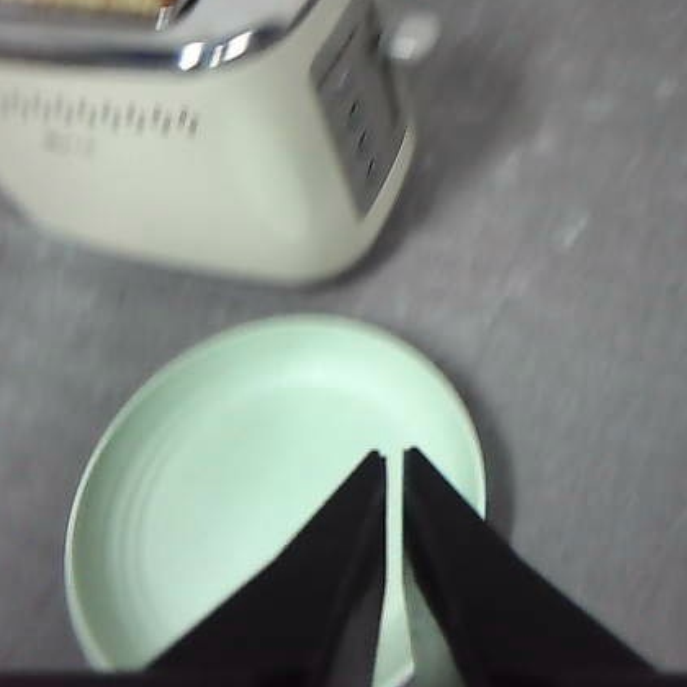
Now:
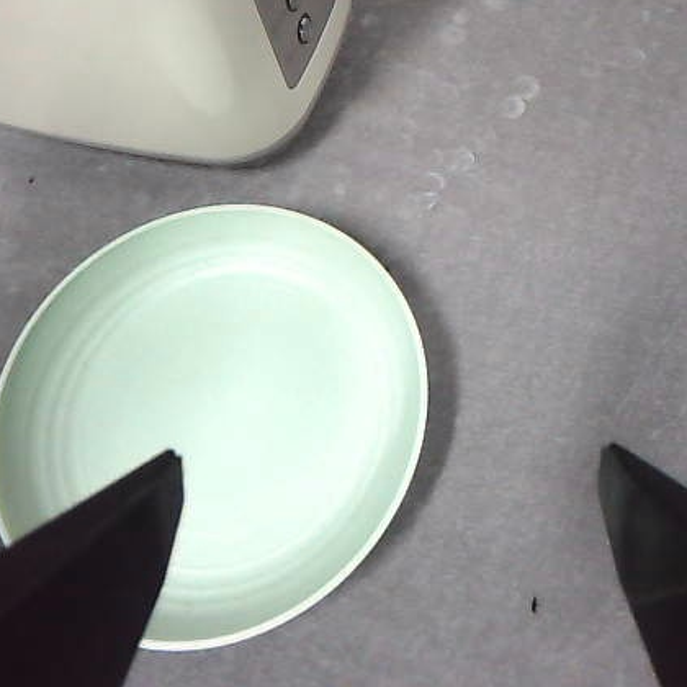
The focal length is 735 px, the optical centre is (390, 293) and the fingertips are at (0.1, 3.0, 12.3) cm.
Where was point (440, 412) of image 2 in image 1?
[497, 520]
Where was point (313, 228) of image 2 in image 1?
[377, 343]
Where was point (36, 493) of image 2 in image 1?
[110, 581]
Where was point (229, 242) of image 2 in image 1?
[299, 357]
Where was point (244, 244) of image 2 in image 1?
[312, 359]
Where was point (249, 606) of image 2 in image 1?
out of view
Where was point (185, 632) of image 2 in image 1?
out of view
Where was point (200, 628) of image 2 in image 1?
out of view
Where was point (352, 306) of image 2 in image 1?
[413, 416]
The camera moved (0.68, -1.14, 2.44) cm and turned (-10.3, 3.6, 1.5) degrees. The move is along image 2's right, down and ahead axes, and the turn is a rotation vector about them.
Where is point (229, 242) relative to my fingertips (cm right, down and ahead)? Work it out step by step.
Match in image 1: (299, 357)
Lens distortion: small
With the camera's turn undone = (299, 357) rotated by (10.3, -3.6, -1.5) degrees = (252, 227)
Disparity in x = 252 − 229 = 23 px
Pixels from centre = 252 − 390 = -138 px
Depth = (focal length × move right − pixels from centre × move ahead) ÷ disparity = (735 × 0.68 − (-138) × 2.44) ÷ 23 = (499.8 − (-336.72)) ÷ 23 = 836.52 ÷ 23 = 36.4 cm
Right of the camera = (x − centre x) × depth ÷ focal length = (229 − 390) × 36.4 ÷ 735 = -8.0 cm
Down from the camera = (y − centre y) × depth ÷ focal length = (242 − 293) × 36.4 ÷ 735 = -2.5 cm
Offset = (right, down, depth) − fingertips = (-8.0, -2.5, 36.4) − (0.1, 3.0, 12.3) = (-8.1, -5.5, 24.1) cm
Is that point where the fingertips would close? no
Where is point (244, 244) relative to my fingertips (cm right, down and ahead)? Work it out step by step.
Match in image 1: (312, 359)
Lens distortion: small
With the camera's turn undone = (312, 359) rotated by (10.3, -3.6, -1.5) degrees = (265, 229)
Disparity in x = 265 − 244 = 21 px
Pixels from centre = 265 − 390 = -125 px
Depth = (focal length × move right − pixels from centre × move ahead) ÷ disparity = (735 × 0.68 − (-125) × 2.44) ÷ 21 = (499.8 − (-305)) ÷ 21 = 804.8 ÷ 21 = 38.3 cm
Right of the camera = (x − centre x) × depth ÷ focal length = (244 − 390) × 38.3 ÷ 735 = -7.6 cm
Down from the camera = (y − centre y) × depth ÷ focal length = (244 − 293) × 38.3 ÷ 735 = -2.6 cm
Offset = (right, down, depth) − fingertips = (-7.6, -2.6, 38.3) − (0.1, 3.0, 12.3) = (-7.7, -5.6, 26.0) cm
Is that point where the fingertips would close? no
